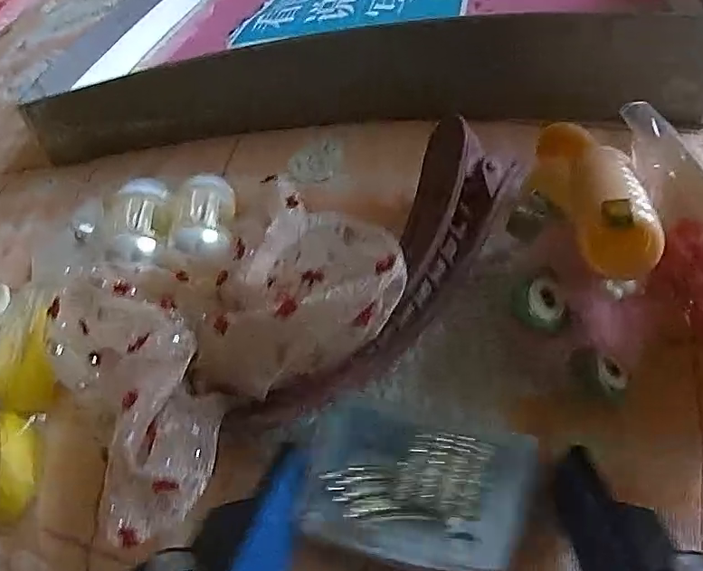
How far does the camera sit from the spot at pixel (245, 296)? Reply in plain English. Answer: That's 140 mm.
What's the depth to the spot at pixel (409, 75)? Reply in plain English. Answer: 174 mm or so.
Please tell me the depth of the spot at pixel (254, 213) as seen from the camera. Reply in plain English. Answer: Looks like 161 mm.
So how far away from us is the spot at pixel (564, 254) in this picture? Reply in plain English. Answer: Its depth is about 112 mm.
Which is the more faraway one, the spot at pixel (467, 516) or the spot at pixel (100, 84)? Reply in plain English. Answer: I think the spot at pixel (100, 84).
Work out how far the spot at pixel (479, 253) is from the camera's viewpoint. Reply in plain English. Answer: Estimated at 143 mm.
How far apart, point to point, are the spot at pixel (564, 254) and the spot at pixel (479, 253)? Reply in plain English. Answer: Around 33 mm.
